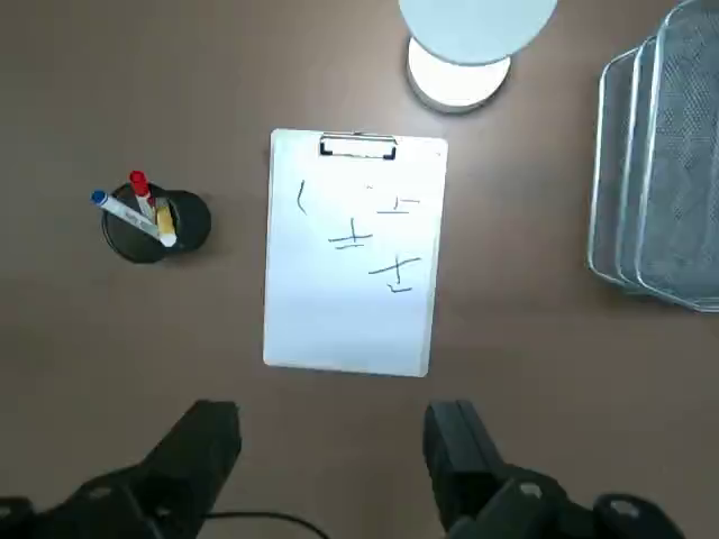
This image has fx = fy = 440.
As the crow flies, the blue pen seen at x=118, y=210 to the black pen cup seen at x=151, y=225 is 1.7 in.
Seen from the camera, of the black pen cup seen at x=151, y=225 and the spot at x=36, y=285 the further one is the spot at x=36, y=285.
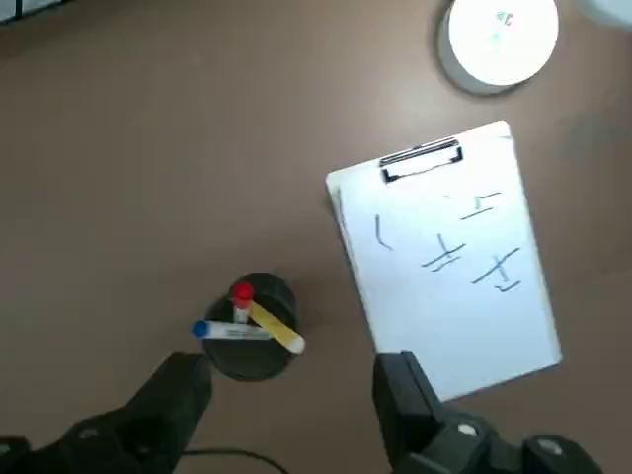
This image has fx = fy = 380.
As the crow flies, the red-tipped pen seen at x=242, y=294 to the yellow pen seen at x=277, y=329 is 2.4 in.
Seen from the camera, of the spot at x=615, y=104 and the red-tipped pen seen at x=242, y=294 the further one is the spot at x=615, y=104.
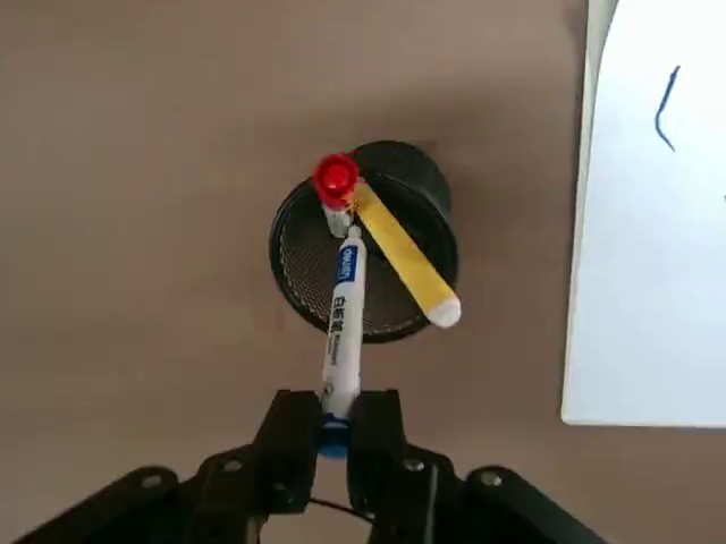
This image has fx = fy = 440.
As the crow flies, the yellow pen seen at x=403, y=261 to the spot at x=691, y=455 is 11.9 in.
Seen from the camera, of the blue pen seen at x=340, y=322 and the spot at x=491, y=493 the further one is the blue pen seen at x=340, y=322.
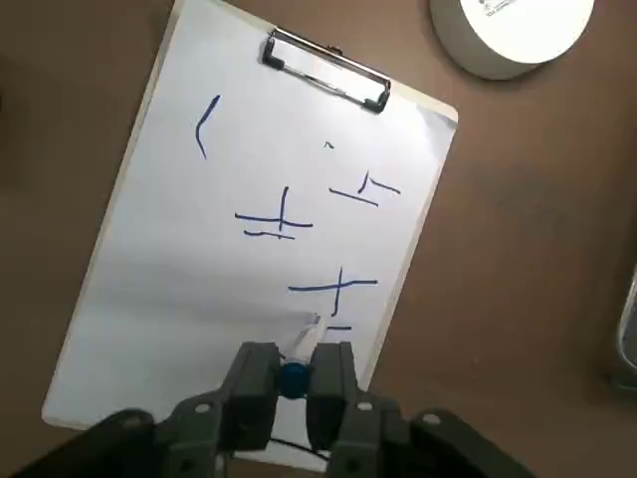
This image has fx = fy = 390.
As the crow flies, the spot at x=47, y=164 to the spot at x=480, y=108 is 12.5 in.
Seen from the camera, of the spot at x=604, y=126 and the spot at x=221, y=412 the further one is the spot at x=604, y=126.
